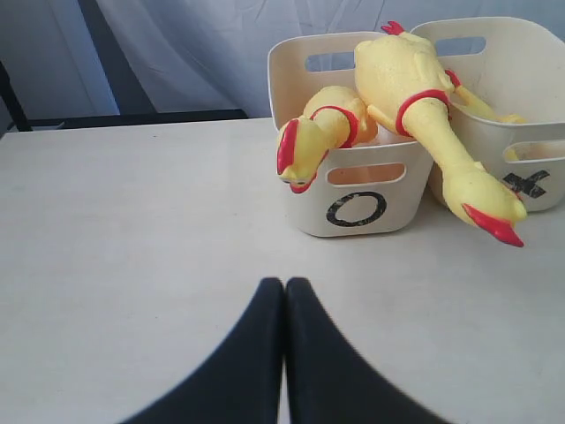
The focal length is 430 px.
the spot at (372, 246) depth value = 50.4 cm
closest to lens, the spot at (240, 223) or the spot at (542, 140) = The spot at (542, 140)
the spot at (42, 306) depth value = 46.9 cm
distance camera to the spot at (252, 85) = 86.5 cm
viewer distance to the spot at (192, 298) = 46.7 cm
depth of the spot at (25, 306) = 47.1 cm
